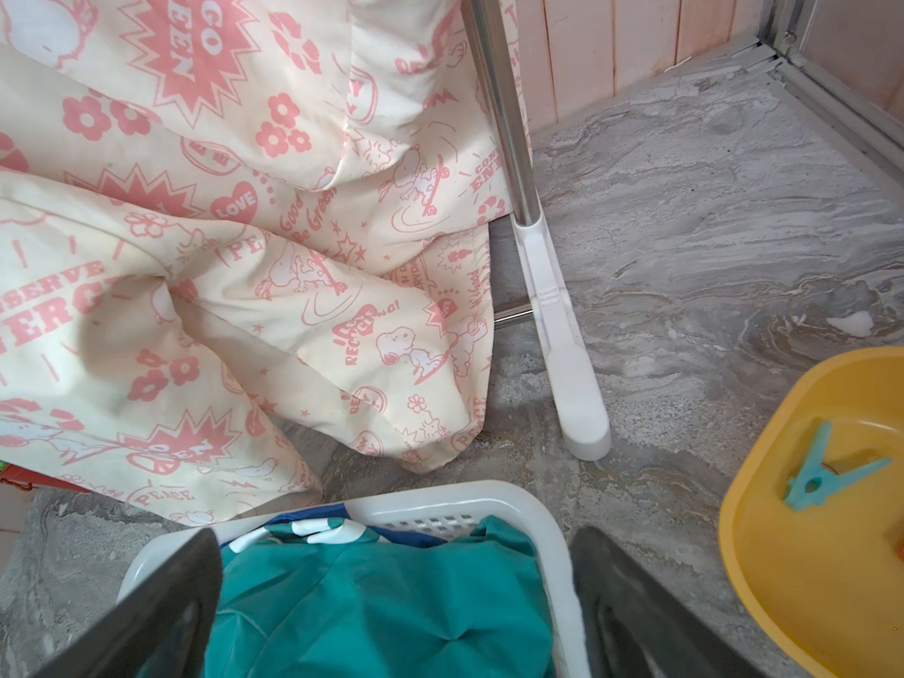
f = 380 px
To bring the teal clip at (816,483) to the horizontal middle of the image, push it to the left.
to line up with the gripper, the yellow tray at (850,611) should go in the frame to the left.
For the yellow tray at (850,611) versus the teal clip at (816,483) in the camera frame, the vertical direction is down.
